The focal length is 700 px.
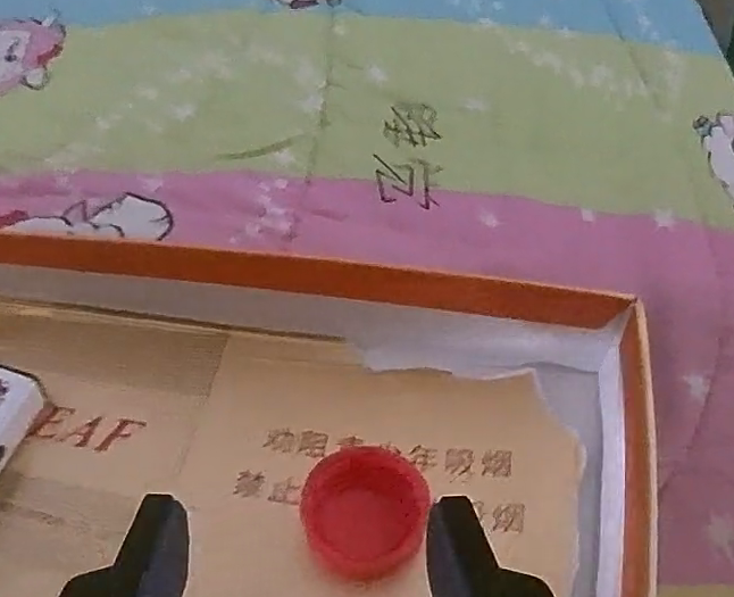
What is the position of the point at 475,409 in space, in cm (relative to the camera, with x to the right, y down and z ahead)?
(2.9, 2.9, 18.3)

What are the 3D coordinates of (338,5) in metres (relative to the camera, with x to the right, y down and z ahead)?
(-0.013, -0.149, 0.334)

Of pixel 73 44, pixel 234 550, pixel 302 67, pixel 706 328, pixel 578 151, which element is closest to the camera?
pixel 234 550

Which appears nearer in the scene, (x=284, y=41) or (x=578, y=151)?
(x=578, y=151)

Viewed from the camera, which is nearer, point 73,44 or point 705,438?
point 705,438

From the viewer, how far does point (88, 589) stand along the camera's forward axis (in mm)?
85

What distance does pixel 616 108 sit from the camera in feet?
0.90

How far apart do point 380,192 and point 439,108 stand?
0.06 metres

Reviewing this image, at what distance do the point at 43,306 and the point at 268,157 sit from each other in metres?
0.10

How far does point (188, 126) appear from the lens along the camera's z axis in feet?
0.89

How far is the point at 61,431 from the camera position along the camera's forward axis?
0.18 metres

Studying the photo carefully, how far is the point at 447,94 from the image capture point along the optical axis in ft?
0.92

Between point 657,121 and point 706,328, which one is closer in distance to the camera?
point 706,328

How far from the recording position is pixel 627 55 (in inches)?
11.89

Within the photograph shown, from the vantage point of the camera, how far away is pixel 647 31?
318 millimetres

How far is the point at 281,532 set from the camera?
0.16 m

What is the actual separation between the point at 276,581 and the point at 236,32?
0.26 meters

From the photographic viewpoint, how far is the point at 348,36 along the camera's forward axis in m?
0.31

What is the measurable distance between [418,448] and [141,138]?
0.569 feet

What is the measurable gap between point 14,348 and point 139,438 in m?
0.06

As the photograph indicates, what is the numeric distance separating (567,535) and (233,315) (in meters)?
0.11

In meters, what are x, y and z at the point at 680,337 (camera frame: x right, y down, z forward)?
(0.097, 0.011, 0.201)

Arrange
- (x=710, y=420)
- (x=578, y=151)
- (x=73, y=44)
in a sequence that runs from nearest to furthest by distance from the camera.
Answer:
(x=710, y=420)
(x=578, y=151)
(x=73, y=44)
